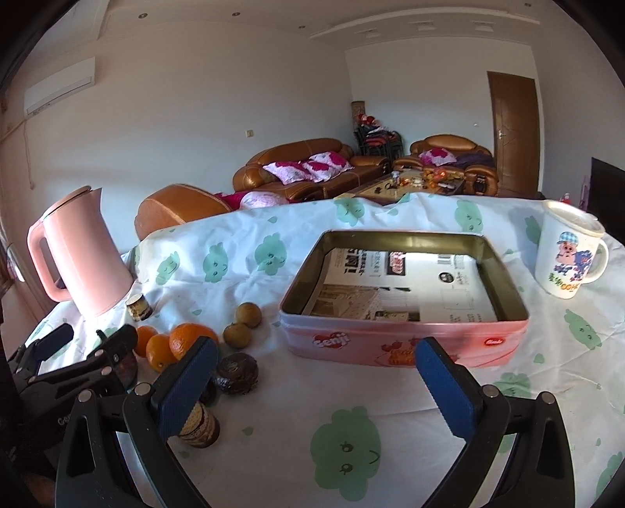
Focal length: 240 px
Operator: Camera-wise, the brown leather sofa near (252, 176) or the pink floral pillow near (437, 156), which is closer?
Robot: The brown leather sofa.
